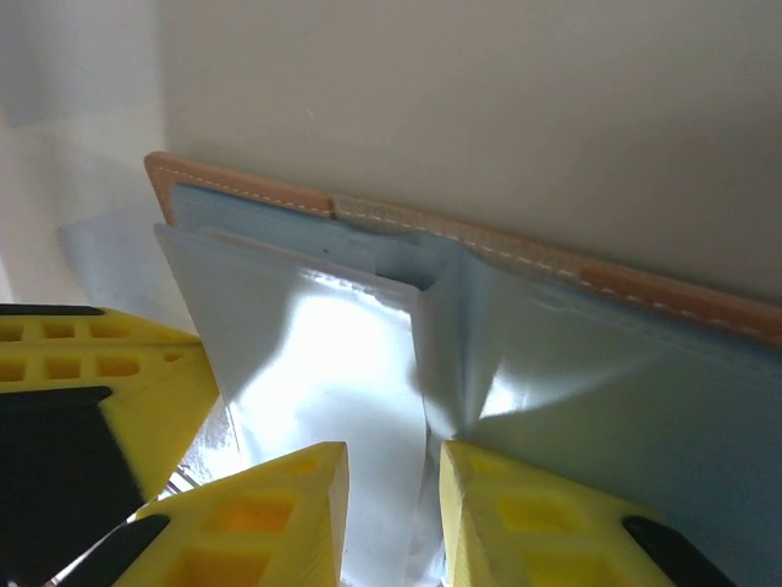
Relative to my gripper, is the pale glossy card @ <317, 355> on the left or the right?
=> left
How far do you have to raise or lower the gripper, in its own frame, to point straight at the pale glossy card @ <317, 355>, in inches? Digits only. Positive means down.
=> -0.7
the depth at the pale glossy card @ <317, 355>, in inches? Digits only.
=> 3.8
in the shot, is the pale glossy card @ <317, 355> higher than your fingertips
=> yes
